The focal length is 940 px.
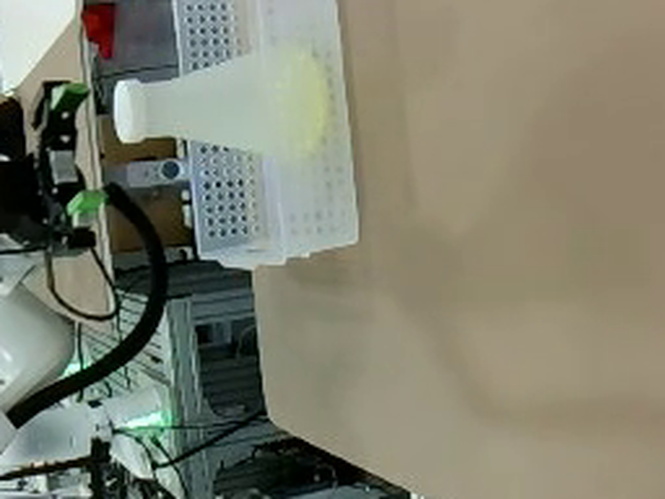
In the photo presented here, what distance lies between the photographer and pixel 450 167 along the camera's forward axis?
653 mm

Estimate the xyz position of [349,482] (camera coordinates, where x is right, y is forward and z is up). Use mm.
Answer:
(48, 2361, -589)

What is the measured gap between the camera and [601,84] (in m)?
0.510

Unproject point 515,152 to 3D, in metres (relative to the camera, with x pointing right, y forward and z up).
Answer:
(0.116, 0.590, 0.062)

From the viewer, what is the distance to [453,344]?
2.213ft

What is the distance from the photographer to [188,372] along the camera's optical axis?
6.088 ft

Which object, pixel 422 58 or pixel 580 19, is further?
pixel 422 58

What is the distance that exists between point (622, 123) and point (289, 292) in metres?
0.477

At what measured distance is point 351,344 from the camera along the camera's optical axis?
81.6 centimetres

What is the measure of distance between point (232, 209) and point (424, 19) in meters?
0.347

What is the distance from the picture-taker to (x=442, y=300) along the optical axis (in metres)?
0.683

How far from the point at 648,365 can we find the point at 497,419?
0.507 ft

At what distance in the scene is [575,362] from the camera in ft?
1.827

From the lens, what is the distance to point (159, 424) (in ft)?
6.069

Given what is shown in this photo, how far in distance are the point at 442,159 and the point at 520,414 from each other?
0.602ft

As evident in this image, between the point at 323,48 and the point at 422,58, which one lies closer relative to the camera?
the point at 422,58

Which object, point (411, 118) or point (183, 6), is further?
point (183, 6)

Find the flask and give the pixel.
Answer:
(227, 100)
